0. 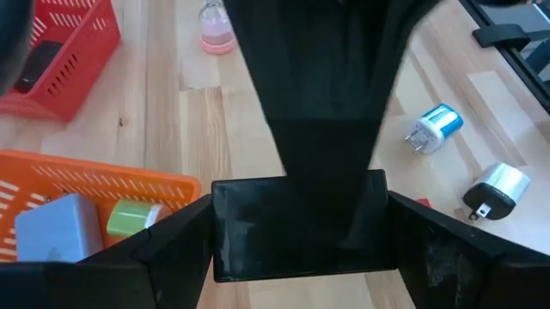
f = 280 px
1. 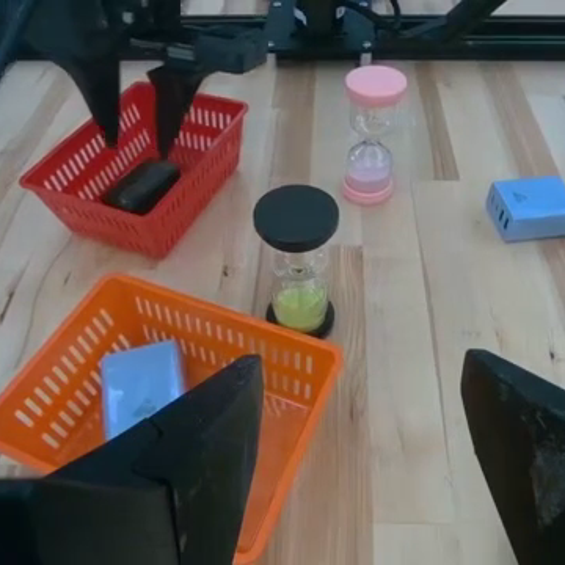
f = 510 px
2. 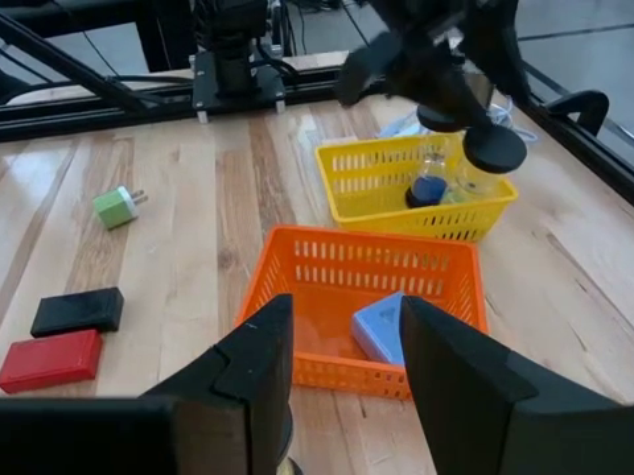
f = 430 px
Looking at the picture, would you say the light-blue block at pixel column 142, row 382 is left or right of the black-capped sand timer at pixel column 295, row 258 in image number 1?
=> left
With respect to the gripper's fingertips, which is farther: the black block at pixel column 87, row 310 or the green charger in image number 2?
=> the green charger
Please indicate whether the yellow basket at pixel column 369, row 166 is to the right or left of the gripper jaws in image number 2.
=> right
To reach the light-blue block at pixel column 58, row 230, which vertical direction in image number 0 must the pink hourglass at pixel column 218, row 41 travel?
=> down
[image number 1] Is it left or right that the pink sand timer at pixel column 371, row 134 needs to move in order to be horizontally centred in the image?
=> left
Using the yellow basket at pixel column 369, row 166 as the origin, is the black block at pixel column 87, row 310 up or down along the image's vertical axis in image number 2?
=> down
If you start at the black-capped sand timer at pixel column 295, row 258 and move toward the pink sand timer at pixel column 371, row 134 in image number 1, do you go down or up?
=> up
